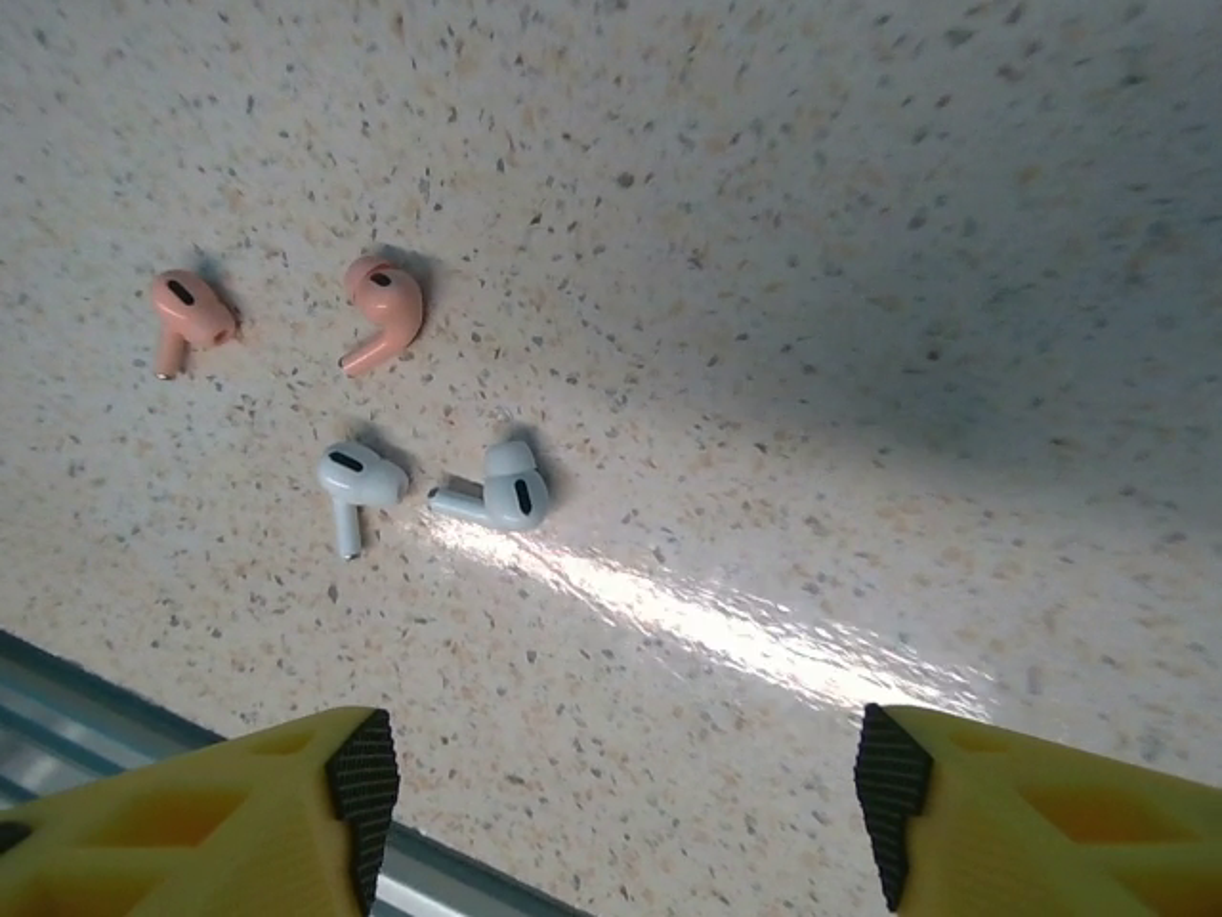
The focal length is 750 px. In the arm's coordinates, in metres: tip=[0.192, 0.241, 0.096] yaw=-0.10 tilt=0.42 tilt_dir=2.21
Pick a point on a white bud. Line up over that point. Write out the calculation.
White bud: at (358, 480)
Going straight down, the gripper lands at: (731, 559)
Gap right in the picture ≈ -0.092 m
Gap up in the picture ≈ 0.018 m
Picture right, in the arm's axes = (cos(yaw), sin(yaw)) = (cos(-0.10), sin(-0.10)) = (0.995, -0.100)
Picture up, in the arm's axes = (-sin(yaw), cos(yaw)) = (0.100, 0.995)
Move = gap right · picture right + gap up · picture up = -0.092 · (0.995, -0.100) + 0.018 · (0.100, 0.995) = (-0.090, 0.027) m
Target = tip + move = (0.192, 0.241) + (-0.090, 0.027) = (0.102, 0.268) m
Length of the move = √((-0.090)² + 0.027²) = 0.094 m
Lined up already (within 0.02 m)? 0.094 ≥ 0.02, so no
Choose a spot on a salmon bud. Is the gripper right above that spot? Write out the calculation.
Salmon bud: at (184, 312)
Going straight down, the gripper lands at: (731, 559)
Gap right in the picture ≈ -0.142 m
Gap up in the picture ≈ 0.061 m
Picture right, in the arm's axes = (cos(yaw), sin(yaw)) = (cos(-0.10), sin(-0.10)) = (0.995, -0.100)
Picture up, in the arm's axes = (-sin(yaw), cos(yaw)) = (0.100, 0.995)
Move = gap right · picture right + gap up · picture up = -0.142 · (0.995, -0.100) + 0.061 · (0.100, 0.995) = (-0.135, 0.075) m
Target = tip + move = (0.192, 0.241) + (-0.135, 0.075) = (0.057, 0.316) m
Length of the move = √((-0.135)² + 0.075²) = 0.154 m
Lined up (within 0.02 m)? 0.154 ≥ 0.02, so no
